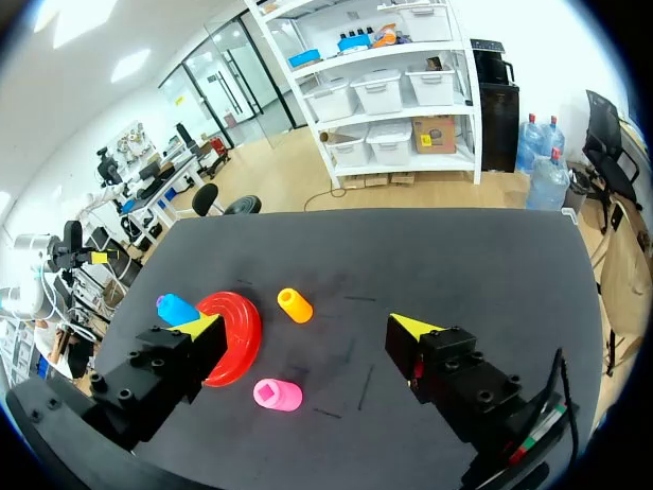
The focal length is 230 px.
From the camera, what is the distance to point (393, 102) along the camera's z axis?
1.044 m

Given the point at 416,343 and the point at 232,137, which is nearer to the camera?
the point at 416,343

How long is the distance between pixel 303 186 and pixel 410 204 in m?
1.053

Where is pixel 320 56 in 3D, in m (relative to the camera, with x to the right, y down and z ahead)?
(-0.017, -1.258, 1.108)

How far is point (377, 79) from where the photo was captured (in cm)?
98.1

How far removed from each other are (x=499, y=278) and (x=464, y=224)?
0.365ft

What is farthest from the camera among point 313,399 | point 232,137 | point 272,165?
point 232,137

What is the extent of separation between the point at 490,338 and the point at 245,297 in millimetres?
384

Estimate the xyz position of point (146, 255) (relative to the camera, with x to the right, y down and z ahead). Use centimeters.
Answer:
(-259.6, 16.3, 248.8)

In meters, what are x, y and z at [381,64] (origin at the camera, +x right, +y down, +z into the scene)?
(0.414, -1.284, 1.179)

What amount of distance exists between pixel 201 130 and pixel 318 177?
3.692 m

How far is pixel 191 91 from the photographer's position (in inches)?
124.95

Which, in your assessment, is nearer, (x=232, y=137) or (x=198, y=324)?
(x=198, y=324)

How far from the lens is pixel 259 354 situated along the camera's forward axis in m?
0.292

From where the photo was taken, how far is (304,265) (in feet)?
1.239

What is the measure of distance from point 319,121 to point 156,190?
138.2 centimetres

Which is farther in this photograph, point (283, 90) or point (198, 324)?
point (283, 90)

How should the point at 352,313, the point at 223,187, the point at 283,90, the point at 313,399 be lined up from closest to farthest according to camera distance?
the point at 313,399 → the point at 352,313 → the point at 223,187 → the point at 283,90

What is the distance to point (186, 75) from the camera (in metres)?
2.884

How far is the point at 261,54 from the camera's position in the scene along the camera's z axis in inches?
100.08

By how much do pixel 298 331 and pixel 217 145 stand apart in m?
4.208

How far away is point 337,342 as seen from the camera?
0.271 metres

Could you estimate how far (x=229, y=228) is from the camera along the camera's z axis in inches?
21.59
